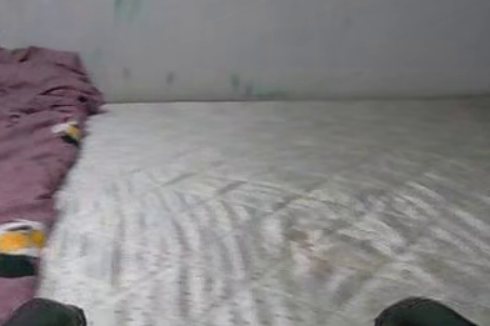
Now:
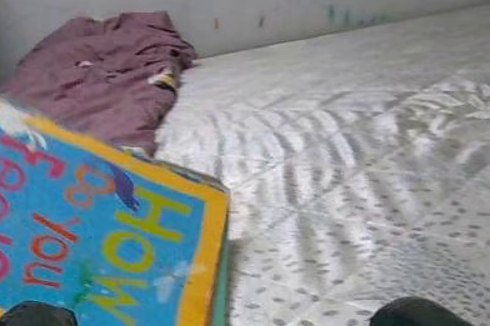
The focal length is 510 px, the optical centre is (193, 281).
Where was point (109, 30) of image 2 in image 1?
[15, 61]
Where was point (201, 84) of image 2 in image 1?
[107, 138]
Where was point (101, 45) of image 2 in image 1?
[6, 77]
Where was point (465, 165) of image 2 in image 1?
[333, 295]
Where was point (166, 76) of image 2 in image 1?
[71, 127]
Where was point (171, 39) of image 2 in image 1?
[80, 83]
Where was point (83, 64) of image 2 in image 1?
out of view
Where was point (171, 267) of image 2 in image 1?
out of view
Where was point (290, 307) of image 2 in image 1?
out of view
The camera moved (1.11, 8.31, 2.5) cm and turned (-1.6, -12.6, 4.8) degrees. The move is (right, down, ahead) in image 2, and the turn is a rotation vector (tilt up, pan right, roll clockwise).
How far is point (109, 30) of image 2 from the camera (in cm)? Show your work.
Same point in image 1: (15, 61)
Lens distortion: small
Corrected for the turn = (15, 61) rotated by (1.6, 12.6, -4.8) degrees = (115, 67)
Shift in y = 67 - 30 = 37 px
Pixels from centre = 67 - 281 = -214 px
Depth = (focal length * move down - pixels from centre * move ahead) / shift = (510 * 8.31 - (-214) * 2.5) / 37 = (4238.1 - (-535)) / 37 = 4773.1 / 37 = 129.0 cm
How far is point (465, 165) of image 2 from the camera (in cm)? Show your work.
Same point in image 1: (333, 295)
Lens distortion: small
Corrected for the turn = (333, 295) rotated by (1.6, 12.6, -4.8) degrees = (464, 263)
Shift in y = 263 - 165 = 98 px
Pixels from centre = 263 - 281 = -18 px
Depth = (focal length * move down - pixels from centre * move ahead) / shift = (510 * 8.31 - (-18) * 2.5) / 98 = (4238.1 - (-45)) / 98 = 4283.1 / 98 = 43.7 cm
